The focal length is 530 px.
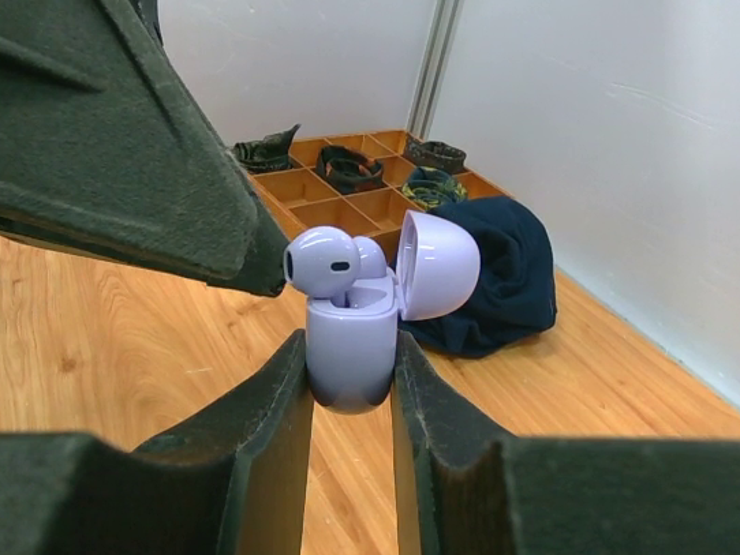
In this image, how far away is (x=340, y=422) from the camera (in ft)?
1.473

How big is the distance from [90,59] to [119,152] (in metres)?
0.016

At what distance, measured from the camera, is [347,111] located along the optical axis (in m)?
0.882

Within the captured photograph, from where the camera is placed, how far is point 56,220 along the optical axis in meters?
0.083

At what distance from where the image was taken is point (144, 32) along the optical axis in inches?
3.46

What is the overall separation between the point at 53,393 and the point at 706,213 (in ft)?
2.180

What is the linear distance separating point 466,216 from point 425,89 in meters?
0.455

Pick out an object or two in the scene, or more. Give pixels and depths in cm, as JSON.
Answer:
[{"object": "lavender charging case", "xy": [350, 340], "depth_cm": 10.9}]

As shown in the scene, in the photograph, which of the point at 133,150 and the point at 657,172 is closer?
the point at 133,150

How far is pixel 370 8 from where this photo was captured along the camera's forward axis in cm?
80.1

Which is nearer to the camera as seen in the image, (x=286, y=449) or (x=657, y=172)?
(x=286, y=449)

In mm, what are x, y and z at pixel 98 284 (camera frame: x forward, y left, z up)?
(528, 269, -7)

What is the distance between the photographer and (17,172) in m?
0.083

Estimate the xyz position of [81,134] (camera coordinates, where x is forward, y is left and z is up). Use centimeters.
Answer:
(8.5, 4.6, 2.3)

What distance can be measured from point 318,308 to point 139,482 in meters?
0.069

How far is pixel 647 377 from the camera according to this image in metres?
0.577

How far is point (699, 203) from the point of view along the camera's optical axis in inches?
23.07

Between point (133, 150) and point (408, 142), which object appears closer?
point (133, 150)
